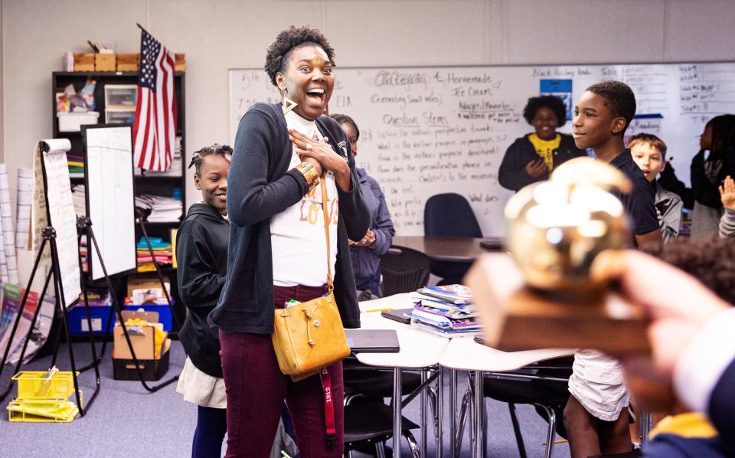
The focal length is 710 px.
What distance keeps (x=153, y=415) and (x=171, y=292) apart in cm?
169

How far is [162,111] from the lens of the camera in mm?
5000

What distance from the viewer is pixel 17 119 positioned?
17.3 feet

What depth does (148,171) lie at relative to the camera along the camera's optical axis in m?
5.18

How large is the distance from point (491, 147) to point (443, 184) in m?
0.45

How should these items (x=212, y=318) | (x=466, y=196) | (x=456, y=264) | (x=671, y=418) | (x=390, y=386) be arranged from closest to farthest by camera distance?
(x=671, y=418) → (x=212, y=318) → (x=390, y=386) → (x=456, y=264) → (x=466, y=196)

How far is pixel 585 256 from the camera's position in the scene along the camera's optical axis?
0.44 meters

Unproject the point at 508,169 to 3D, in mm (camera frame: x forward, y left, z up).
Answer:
(5320, -1052, 442)

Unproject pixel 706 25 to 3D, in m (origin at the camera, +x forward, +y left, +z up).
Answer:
(5.42, -2.57, 1.54)

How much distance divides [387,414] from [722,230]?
1933mm

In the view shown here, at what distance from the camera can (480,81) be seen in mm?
5383

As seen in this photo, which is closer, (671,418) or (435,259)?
(671,418)

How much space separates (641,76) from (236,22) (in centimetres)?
307

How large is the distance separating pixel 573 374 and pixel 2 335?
11.5ft

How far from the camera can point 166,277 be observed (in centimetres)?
520

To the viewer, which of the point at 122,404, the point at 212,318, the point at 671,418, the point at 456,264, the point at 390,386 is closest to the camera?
the point at 671,418

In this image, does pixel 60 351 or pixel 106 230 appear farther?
pixel 60 351

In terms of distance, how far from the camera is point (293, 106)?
1735mm

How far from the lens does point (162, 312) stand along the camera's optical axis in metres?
5.05

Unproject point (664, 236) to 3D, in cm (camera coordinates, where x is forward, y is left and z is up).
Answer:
(276, -114, -3)

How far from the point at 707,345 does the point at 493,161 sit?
5014 millimetres

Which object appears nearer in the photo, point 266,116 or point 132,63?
point 266,116

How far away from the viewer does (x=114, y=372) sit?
164 inches
